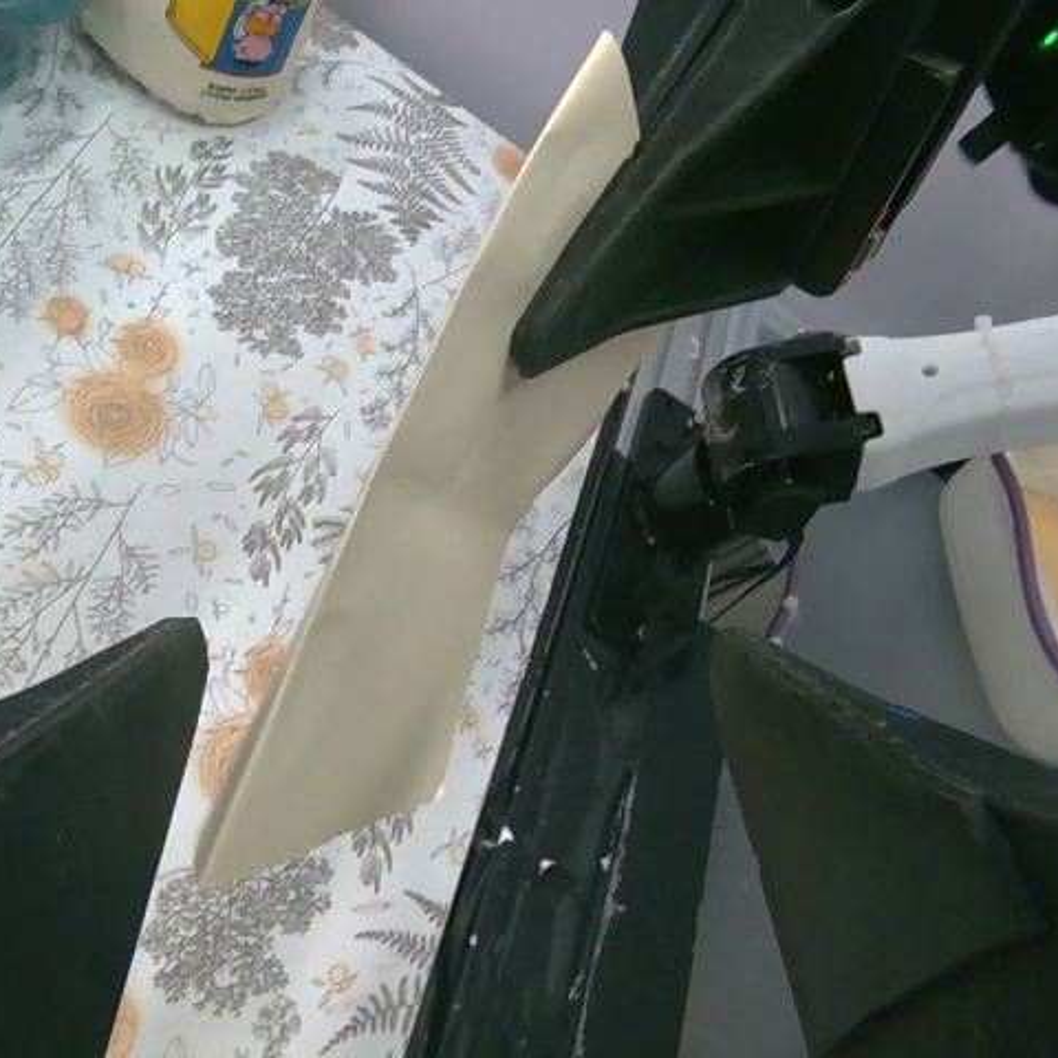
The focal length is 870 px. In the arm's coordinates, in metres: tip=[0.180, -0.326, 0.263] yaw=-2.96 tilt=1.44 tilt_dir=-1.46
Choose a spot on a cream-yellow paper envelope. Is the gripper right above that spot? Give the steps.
Cream-yellow paper envelope: pixel (344, 750)
Where the gripper would land: (408, 677)
Gap right in the image ≈ -0.011 m
Gap up in the image ≈ -0.014 m
Image right, in the arm's axes = (cos(yaw), sin(yaw)) = (cos(-2.96), sin(-2.96)) = (-0.984, -0.181)
Image up, in the arm's axes = (-sin(yaw), cos(yaw)) = (0.181, -0.984)
Move = gap right × image right + gap up × image up = -0.011 × (-0.984, -0.181) + (-0.014) × (0.181, -0.984) = (0.008, 0.016) m
Target = tip + move = (0.180, -0.326) + (0.008, 0.016) = (0.188, -0.310) m
Length of the move = √(0.008² + 0.016²) = 0.018 m
Lined up (within 0.02 m)? 0.018 < 0.02, so yes
